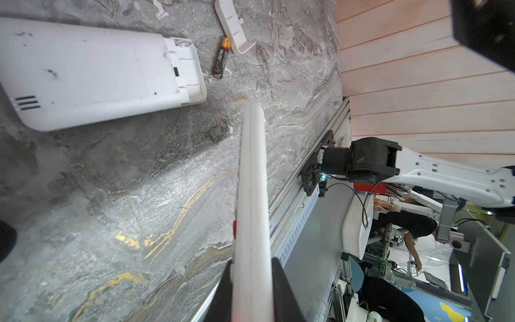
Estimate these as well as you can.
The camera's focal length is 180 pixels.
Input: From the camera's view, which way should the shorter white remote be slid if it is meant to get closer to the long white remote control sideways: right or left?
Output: right
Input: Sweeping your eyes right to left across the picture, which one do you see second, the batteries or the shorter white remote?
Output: the shorter white remote
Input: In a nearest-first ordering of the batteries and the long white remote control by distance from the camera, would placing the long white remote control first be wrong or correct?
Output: correct
